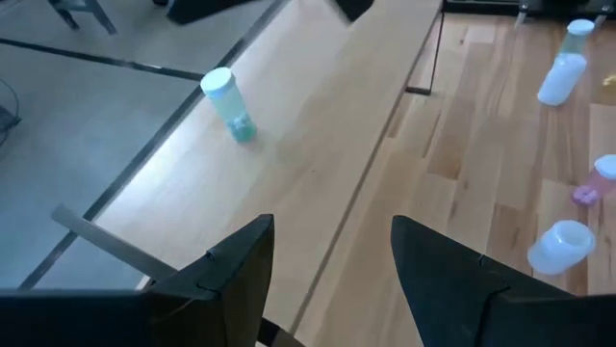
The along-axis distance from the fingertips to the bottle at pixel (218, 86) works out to 148 millimetres.
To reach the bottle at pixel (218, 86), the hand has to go left.
